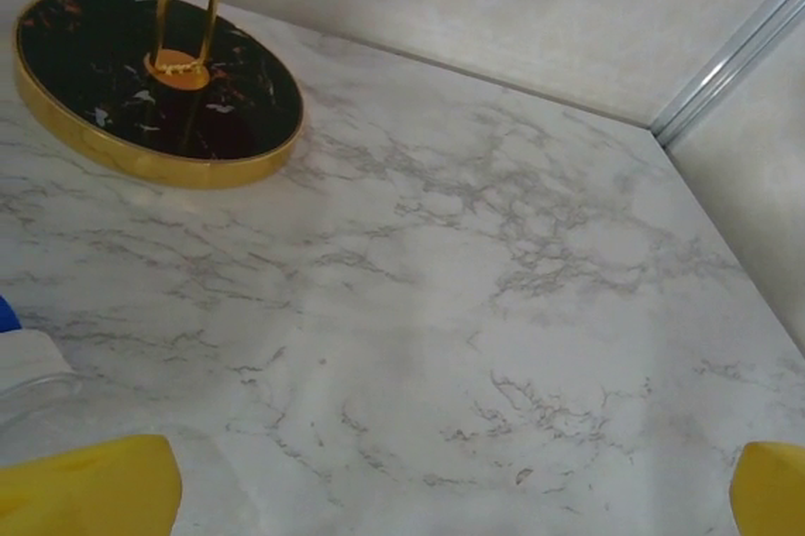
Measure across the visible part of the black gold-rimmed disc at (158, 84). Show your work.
Real span: about 15.2 cm
Edge pixels: (36, 118), (272, 53)
Apparent span = sqrt((272 - 36)^2 + (118 - 53)^2) = 245 px
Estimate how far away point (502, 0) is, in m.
0.511
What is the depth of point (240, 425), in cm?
24.7
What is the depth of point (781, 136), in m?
0.639
